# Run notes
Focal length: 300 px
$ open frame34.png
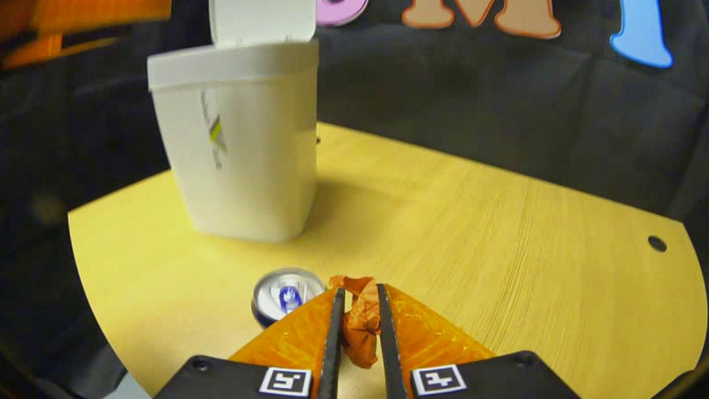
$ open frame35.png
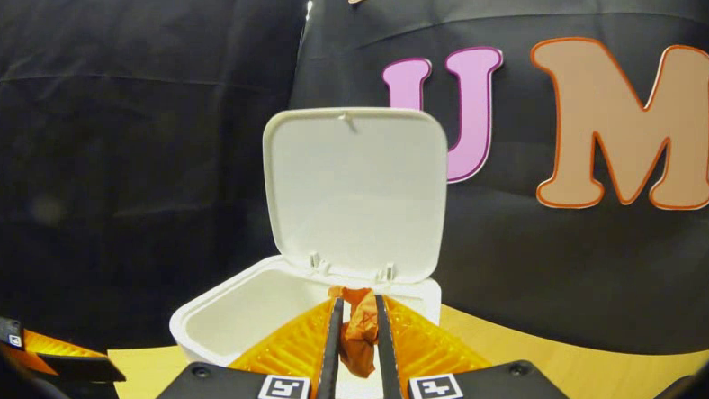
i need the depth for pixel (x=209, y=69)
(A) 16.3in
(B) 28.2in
B
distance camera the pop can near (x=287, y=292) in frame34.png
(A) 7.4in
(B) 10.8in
A
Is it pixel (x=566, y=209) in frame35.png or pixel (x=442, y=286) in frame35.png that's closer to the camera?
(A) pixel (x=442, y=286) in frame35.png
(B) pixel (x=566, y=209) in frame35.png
B
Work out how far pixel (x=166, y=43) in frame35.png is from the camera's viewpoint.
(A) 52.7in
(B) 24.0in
B
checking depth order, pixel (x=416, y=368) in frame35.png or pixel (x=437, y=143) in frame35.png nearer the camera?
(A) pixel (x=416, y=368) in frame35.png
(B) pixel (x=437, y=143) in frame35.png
A
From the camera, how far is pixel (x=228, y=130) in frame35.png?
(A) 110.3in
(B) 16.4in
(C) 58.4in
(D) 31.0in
D
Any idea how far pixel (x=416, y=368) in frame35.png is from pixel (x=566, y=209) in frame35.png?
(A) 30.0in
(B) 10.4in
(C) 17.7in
C
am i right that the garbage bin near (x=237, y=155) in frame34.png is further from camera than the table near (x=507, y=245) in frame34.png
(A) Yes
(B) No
B
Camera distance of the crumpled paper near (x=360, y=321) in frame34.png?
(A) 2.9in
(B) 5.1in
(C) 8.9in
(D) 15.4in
B
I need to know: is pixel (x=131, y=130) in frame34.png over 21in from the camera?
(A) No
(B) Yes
B
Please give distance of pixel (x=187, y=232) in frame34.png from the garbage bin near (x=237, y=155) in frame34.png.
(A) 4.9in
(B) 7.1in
B
